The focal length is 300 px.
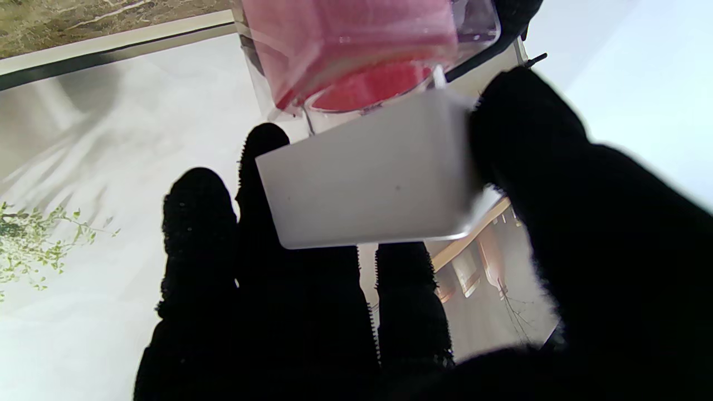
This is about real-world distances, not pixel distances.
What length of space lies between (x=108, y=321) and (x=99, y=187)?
213mm

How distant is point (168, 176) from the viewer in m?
0.53

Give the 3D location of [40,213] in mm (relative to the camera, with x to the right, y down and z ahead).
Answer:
(-450, 21, 442)

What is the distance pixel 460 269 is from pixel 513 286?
0.849 ft

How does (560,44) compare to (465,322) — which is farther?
(560,44)

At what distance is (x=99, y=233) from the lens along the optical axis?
478mm

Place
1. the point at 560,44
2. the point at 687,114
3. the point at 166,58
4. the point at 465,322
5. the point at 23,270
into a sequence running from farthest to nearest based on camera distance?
the point at 560,44
the point at 687,114
the point at 465,322
the point at 166,58
the point at 23,270

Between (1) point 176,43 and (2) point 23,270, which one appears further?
(1) point 176,43

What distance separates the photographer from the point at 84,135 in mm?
468

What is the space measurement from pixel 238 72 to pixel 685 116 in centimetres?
168.0

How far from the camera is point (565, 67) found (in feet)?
4.55

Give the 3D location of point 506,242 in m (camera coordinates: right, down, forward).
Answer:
(0.480, 0.130, 0.909)

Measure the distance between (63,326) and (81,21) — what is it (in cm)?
43.0

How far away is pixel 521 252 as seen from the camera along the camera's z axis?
947 millimetres

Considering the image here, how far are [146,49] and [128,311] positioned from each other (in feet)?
1.41

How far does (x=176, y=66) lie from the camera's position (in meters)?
0.53

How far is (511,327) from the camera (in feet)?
3.02

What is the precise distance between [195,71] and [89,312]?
17.00 inches

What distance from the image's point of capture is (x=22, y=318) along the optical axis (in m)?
0.43

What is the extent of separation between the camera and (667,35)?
1.20 meters

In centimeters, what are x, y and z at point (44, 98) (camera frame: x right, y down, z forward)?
(-44.8, -14.9, 44.4)

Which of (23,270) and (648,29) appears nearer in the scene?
(23,270)

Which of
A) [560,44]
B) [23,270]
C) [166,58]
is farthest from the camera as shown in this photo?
[560,44]
